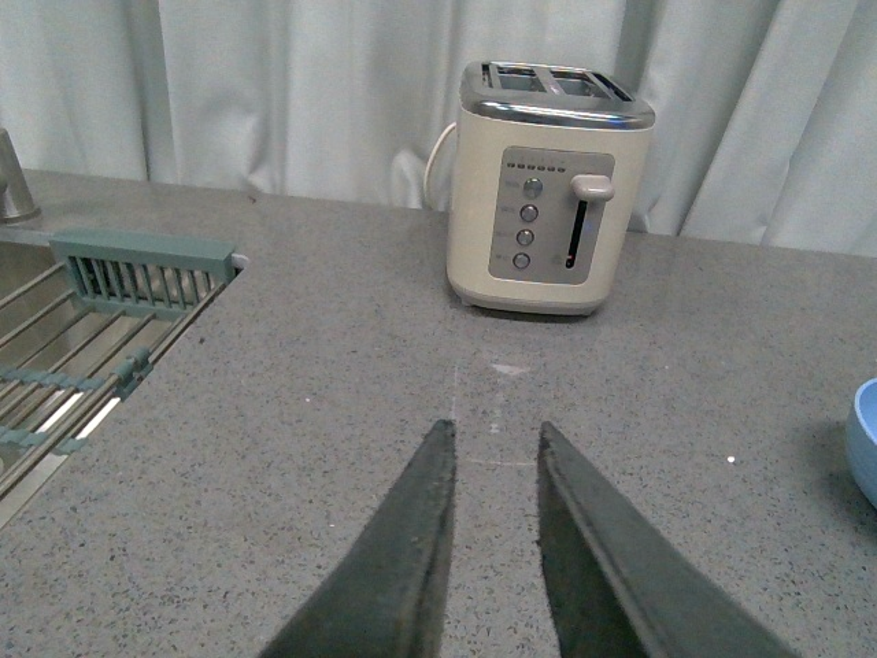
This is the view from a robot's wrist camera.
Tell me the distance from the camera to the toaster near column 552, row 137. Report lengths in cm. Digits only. 40.2
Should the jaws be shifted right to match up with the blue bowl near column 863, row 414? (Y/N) Y
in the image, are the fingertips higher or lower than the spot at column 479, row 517 higher
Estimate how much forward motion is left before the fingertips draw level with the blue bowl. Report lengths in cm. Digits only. 20.2
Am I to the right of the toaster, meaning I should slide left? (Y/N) N
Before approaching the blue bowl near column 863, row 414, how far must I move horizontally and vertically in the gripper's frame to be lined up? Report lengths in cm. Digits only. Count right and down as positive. [26.8, 15.4]
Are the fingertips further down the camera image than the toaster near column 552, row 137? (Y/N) Y
